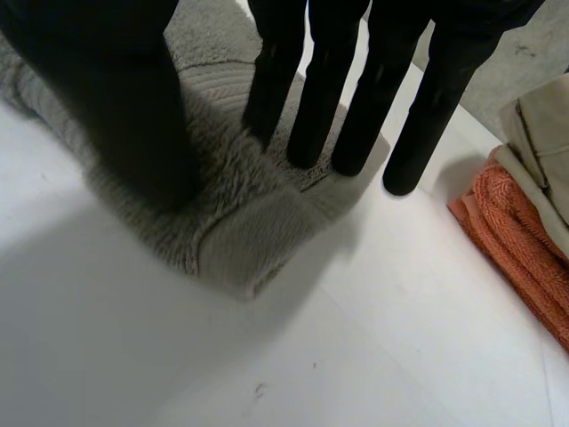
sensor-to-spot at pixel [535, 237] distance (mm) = 217
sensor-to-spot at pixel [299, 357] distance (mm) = 124
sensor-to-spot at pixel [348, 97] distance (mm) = 302
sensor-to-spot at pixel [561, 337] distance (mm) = 225
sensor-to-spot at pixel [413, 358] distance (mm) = 153
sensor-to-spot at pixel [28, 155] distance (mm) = 117
